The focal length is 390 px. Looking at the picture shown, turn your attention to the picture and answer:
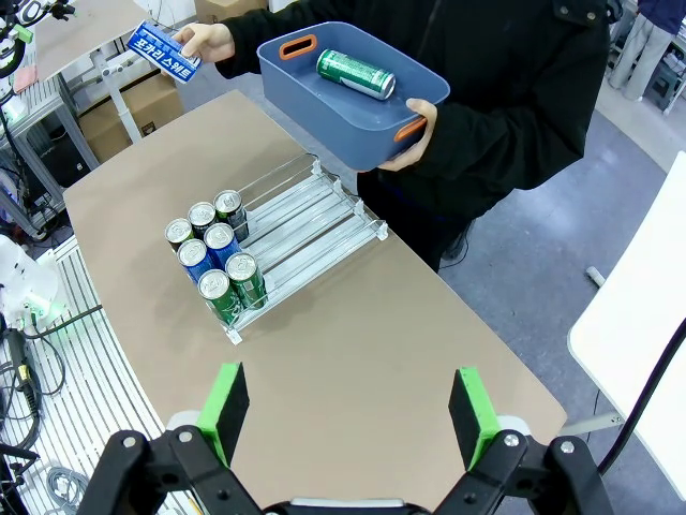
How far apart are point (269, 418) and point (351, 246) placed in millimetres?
371

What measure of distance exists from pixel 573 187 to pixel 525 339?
1099 millimetres

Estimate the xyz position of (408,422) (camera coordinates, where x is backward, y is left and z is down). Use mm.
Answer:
(-624, -115, 268)

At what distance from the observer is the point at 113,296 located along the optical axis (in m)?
0.722

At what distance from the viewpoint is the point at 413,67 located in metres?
0.558

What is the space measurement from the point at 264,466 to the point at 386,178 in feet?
2.131

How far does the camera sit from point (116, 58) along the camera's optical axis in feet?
6.025

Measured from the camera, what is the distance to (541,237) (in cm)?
186.4

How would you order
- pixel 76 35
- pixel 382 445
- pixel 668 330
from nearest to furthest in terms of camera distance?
1. pixel 382 445
2. pixel 668 330
3. pixel 76 35

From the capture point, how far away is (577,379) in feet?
4.973

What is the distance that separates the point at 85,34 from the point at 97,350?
157.8cm

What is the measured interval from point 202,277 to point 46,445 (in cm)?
66.0

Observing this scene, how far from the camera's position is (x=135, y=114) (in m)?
1.749

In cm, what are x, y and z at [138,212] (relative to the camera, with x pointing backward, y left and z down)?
(-82.3, 48.3, -12.7)

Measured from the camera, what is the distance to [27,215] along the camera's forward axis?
5.238 ft

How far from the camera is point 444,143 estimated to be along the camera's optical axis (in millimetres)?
525

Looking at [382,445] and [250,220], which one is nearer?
[382,445]

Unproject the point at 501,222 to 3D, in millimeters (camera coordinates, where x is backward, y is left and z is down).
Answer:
(-1901, -833, -231)

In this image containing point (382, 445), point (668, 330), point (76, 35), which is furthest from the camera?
point (76, 35)

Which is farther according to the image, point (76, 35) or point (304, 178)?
point (76, 35)

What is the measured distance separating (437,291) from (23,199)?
2270 mm

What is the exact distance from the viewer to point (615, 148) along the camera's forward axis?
2.268 m

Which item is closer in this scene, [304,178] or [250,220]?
[250,220]
